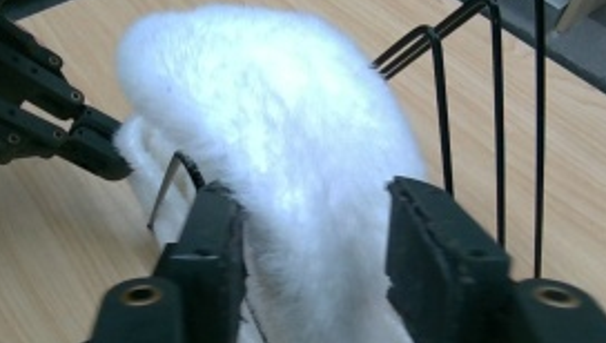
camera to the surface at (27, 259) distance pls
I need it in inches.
11.7 inches.
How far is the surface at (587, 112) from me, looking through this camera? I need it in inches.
15.8 inches.
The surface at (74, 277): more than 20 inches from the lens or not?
Nope.
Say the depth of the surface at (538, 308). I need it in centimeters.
6.6 centimeters.
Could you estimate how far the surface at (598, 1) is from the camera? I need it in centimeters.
140.1 centimeters.
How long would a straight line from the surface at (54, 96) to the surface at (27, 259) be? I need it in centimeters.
11.7 centimeters.
